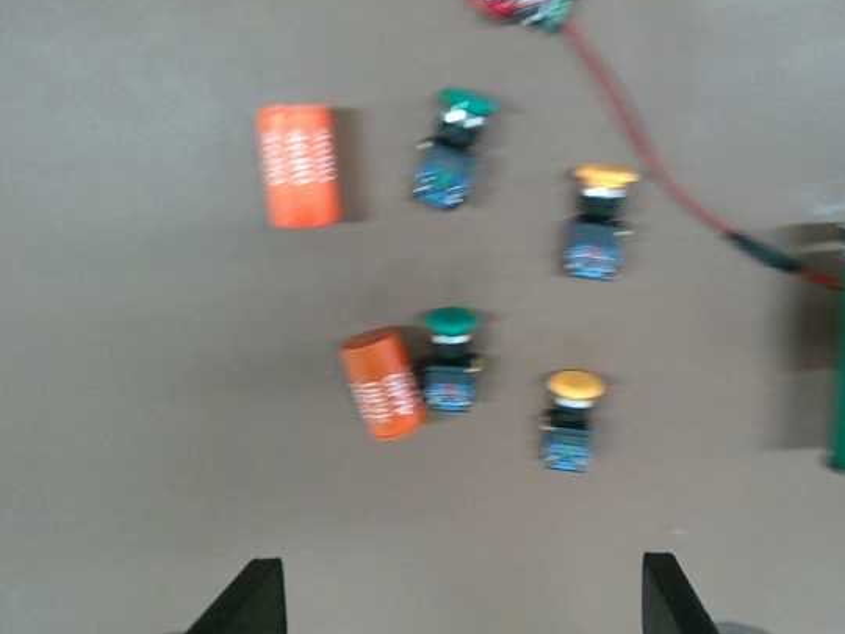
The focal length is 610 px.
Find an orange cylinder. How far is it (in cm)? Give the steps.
Location: (298, 141)
Edge pixels: (294, 105), (303, 227)
Apparent size = sqrt((303 - 294)**2 + (227 - 105)**2) = 122 px
True size ~ 8.1 cm
Distance from the camera = focal length * true size / apparent size = 610 * 8.1 / 122 = 40.5 cm
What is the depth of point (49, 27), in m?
0.429
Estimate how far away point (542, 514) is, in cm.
54.5
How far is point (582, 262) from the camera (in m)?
0.438
